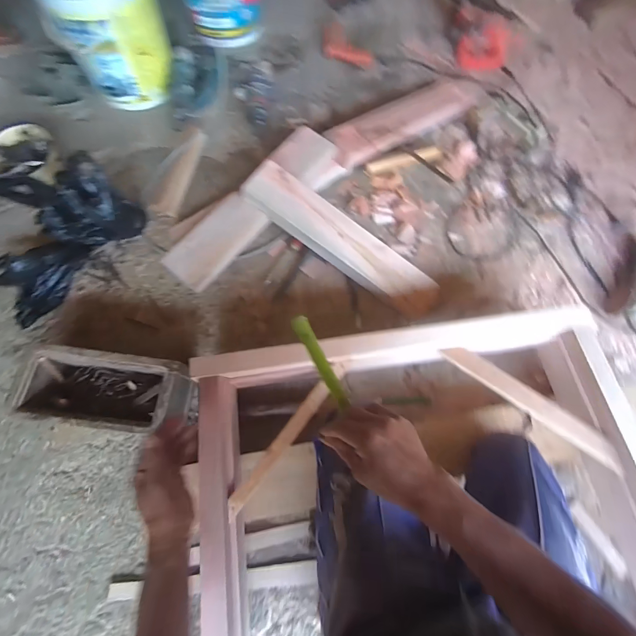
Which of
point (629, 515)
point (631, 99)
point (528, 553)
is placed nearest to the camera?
point (528, 553)

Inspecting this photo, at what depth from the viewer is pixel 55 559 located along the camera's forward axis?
65.0 cm

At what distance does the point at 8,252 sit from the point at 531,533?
1.31 m

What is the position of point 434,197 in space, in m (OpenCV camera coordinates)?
(0.354, -0.366, 0.979)

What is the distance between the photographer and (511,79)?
111.9 centimetres

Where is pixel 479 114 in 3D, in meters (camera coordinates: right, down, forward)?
(0.541, -0.681, 1.072)

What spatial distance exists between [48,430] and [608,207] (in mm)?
1608

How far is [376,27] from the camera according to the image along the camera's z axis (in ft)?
4.48

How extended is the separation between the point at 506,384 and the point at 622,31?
1690mm

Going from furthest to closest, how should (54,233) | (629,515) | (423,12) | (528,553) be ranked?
1. (423,12)
2. (54,233)
3. (629,515)
4. (528,553)

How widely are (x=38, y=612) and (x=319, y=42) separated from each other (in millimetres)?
1742

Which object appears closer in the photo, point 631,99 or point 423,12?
point 631,99

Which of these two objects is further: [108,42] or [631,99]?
[631,99]

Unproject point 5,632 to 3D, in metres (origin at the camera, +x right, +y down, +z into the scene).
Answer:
(-0.566, 0.569, 0.610)

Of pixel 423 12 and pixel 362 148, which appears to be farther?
pixel 423 12

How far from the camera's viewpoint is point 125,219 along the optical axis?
890 millimetres

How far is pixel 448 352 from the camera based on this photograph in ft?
2.24

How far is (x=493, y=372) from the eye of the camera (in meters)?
0.67

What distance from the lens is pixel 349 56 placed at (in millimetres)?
1156

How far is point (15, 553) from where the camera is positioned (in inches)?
25.49

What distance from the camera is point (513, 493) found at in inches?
20.87

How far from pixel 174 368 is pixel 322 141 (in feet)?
2.36

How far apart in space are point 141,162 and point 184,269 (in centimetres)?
57.0
